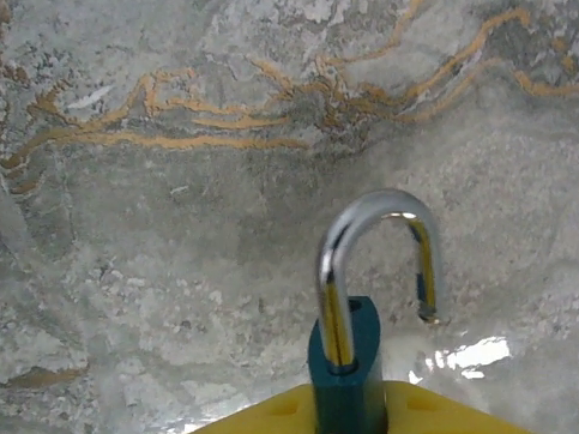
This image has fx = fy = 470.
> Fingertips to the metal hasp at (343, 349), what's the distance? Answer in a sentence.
The metal hasp at (343, 349) sits 33 millimetres from the gripper's fingertips.
